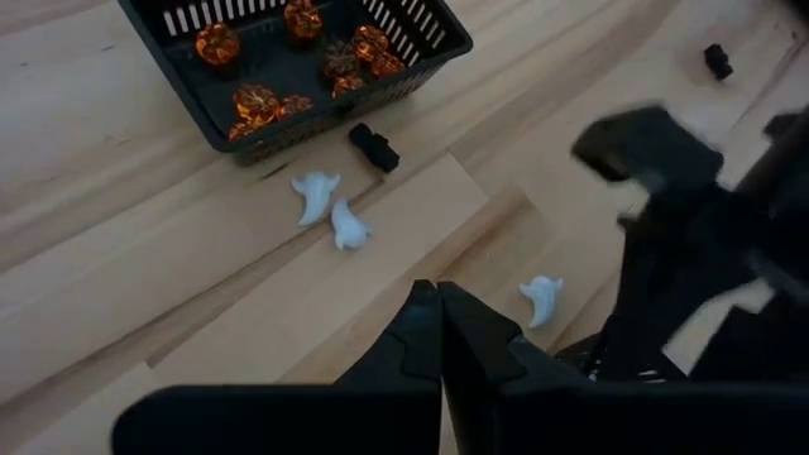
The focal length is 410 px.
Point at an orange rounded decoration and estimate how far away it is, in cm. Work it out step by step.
Pixel: (218, 38)
Edges: (196, 44), (239, 44)
Size in pixels = 239 - 196 = 43 px
Physical size ≈ 2.3 cm
Distance = focal length * physical size / size in pixels = 410 * 2.3 / 43 = 21.9 cm
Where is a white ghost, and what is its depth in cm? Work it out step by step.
Pixel: (319, 183)
Edges: (315, 172), (322, 215)
Size in pixels = sqrt((322 - 315)^2 + (215 - 172)^2) = 44 px
Physical size ≈ 2.4 cm
Distance = focal length * physical size / size in pixels = 410 * 2.4 / 44 = 22.4 cm
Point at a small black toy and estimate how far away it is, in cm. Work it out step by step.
Pixel: (372, 143)
Edges: (356, 126), (395, 168)
Size in pixels = sqrt((395 - 356)^2 + (168 - 126)^2) = 57 px
Physical size ≈ 3.4 cm
Distance = focal length * physical size / size in pixels = 410 * 3.4 / 57 = 24.5 cm
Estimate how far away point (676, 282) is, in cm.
15.9
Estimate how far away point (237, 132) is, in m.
0.225
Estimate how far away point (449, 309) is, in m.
0.086
